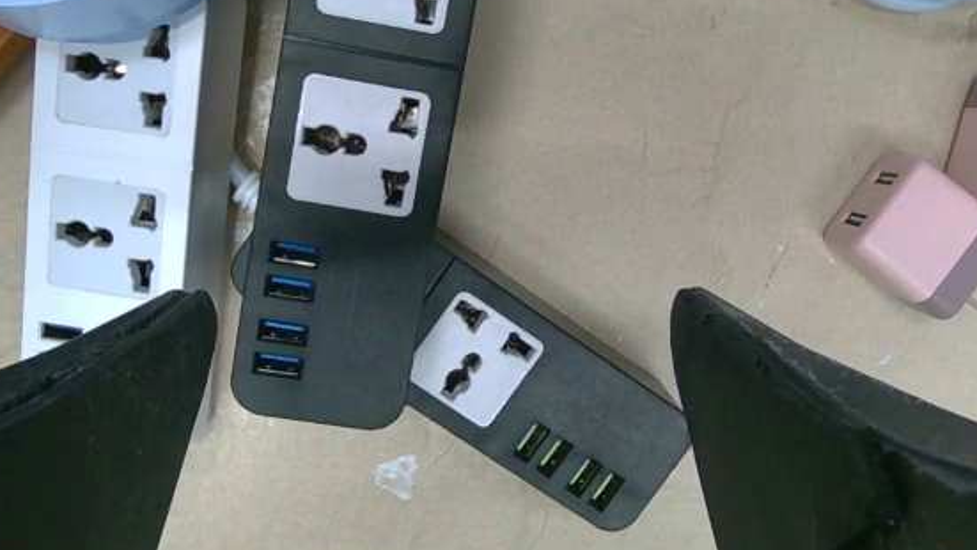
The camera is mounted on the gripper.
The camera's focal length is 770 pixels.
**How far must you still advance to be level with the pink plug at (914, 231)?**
78 mm.

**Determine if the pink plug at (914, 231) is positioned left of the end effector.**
No.

